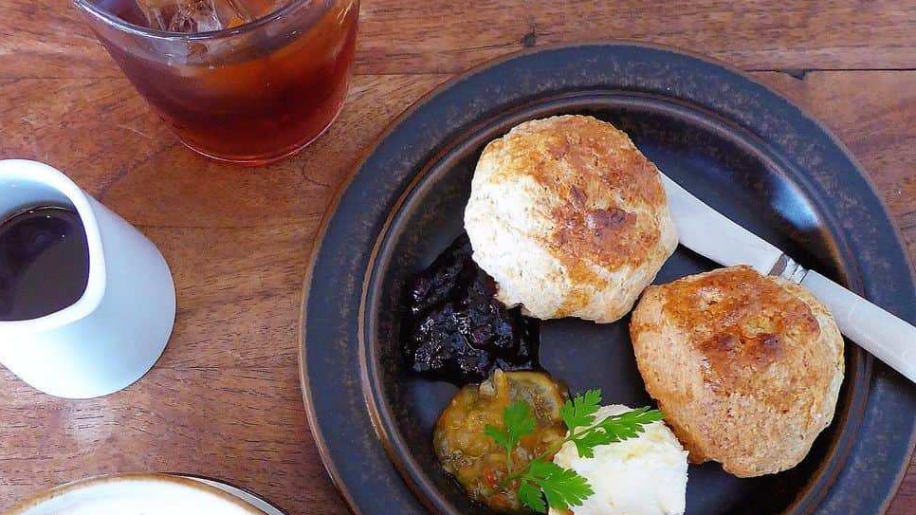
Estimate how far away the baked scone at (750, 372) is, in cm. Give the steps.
Opposite edges: (636, 367), (844, 367)
Real size ≈ 6.4 cm
Apparent size = 844 - 636 = 208 px
Focal length ≈ 1260 px
Depth = focal length · real size / apparent size = 1260 · 6.4 / 208 = 38.8 cm
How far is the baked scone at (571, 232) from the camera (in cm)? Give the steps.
Opposite edges: (463, 226), (676, 226)
Real size ≈ 6.5 cm
Apparent size = 676 - 463 = 213 px
Depth = focal length · real size / apparent size = 1260 · 6.5 / 213 = 38.5 cm
